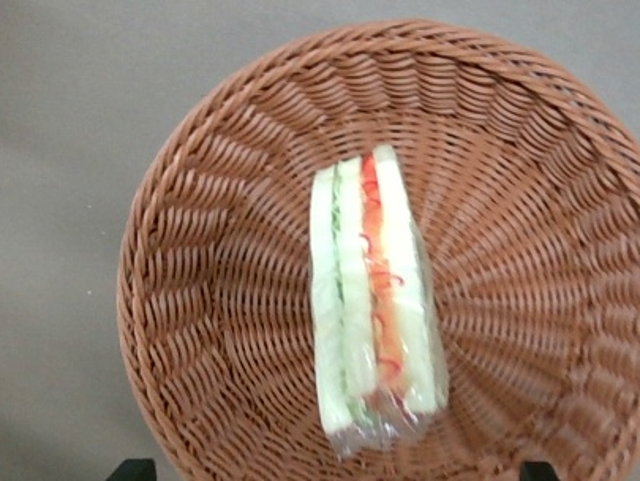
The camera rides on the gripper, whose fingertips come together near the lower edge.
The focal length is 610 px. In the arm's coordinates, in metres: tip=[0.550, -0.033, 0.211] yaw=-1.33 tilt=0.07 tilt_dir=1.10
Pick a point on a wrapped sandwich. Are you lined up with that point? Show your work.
Wrapped sandwich: pixel (372, 301)
Spot straight below the gripper: (366, 381)
Gap right in the picture ≈ 0.001 m
Gap up in the picture ≈ 0.029 m
Picture right, in the arm's axes = (cos(yaw), sin(yaw)) = (cos(-1.33), sin(-1.33)) = (0.238, -0.971)
Picture up, in the arm's axes = (-sin(yaw), cos(yaw)) = (0.971, 0.238)
Move = gap right × picture right + gap up × picture up = 0.001 × (0.238, -0.971) + 0.029 × (0.971, 0.238) = (0.028, 0.006) m
New position = tip + move = (0.550, -0.033) + (0.028, 0.006) = (0.578, -0.027) m
Distance to move = √(0.028² + 0.006²) = 0.029 m
Lined up (within 0.02 m)? 0.029 ≥ 0.02, so no
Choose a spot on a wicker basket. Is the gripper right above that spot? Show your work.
Wicker basket: pixel (574, 203)
Spot straight below the gripper: (366, 381)
Gap right in the picture ≈ 0.106 m
Gap up in the picture ≈ 0.069 m
Picture right, in the arm's axes = (cos(yaw), sin(yaw)) = (cos(-1.33), sin(-1.33)) = (0.238, -0.971)
Picture up, in the arm's axes = (-sin(yaw), cos(yaw)) = (0.971, 0.238)
Move = gap right × picture right + gap up × picture up = 0.106 × (0.238, -0.971) + 0.069 × (0.971, 0.238) = (0.092, -0.087) m
New position = tip + move = (0.550, -0.033) + (0.092, -0.087) = (0.642, -0.120) m
Distance to move = √(0.092² + (-0.087)²) = 0.127 m
Lined up (within 0.02 m)? 0.127 ≥ 0.02, so no
